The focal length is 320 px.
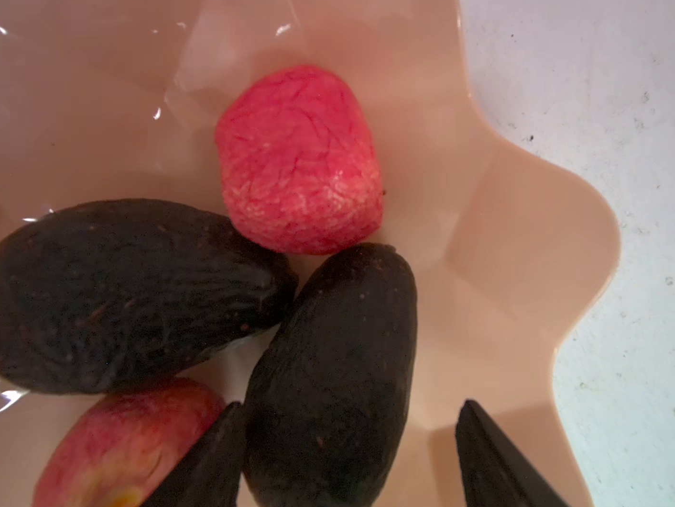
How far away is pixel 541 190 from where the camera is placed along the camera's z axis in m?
0.103

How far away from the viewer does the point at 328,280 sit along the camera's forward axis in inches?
4.33

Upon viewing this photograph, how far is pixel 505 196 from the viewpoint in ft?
0.361

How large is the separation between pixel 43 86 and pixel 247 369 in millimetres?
120

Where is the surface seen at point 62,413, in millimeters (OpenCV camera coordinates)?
(-107, 58, 132)

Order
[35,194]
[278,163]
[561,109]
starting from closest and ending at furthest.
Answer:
1. [278,163]
2. [35,194]
3. [561,109]

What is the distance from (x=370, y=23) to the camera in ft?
0.323

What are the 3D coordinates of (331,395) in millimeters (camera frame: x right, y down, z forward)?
(-2, 37, 92)

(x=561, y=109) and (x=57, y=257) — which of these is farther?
(x=561, y=109)

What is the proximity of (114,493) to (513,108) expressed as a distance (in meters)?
0.215

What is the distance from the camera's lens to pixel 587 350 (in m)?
0.172

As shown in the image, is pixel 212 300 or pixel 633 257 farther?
pixel 633 257

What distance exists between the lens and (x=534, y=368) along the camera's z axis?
115 mm

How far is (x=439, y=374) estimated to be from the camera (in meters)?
0.134

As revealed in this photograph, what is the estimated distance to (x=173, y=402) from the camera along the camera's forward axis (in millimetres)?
107

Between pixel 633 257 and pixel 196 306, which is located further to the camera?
pixel 633 257

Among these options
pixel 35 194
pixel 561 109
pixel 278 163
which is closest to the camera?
pixel 278 163

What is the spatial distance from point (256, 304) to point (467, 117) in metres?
0.093

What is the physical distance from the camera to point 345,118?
91 mm

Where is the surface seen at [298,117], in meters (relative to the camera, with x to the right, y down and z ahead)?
(-0.011, -0.035, 0.087)

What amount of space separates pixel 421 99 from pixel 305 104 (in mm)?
45

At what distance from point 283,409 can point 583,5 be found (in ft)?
0.772
